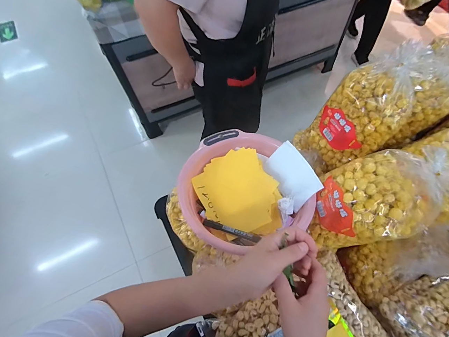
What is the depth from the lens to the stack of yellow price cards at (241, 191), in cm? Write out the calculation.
Edges: (194, 191), (279, 191)
Physical span across the view ≈ 18.8 cm
Span in the image = 279 - 194 = 85 px
Focal length ≈ 240 px
Distance from the camera = focal length * physical span / span in the image = 240 * 18.8 / 85 = 53.1 cm
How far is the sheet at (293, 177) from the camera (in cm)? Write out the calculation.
Edges: (271, 154), (306, 201)
Physical span across the view ≈ 13.1 cm
Span in the image = sqrt((306 - 271)^2 + (201 - 154)^2) = 59 px
Distance from the camera = focal length * physical span / span in the image = 240 * 13.1 / 59 = 53.3 cm
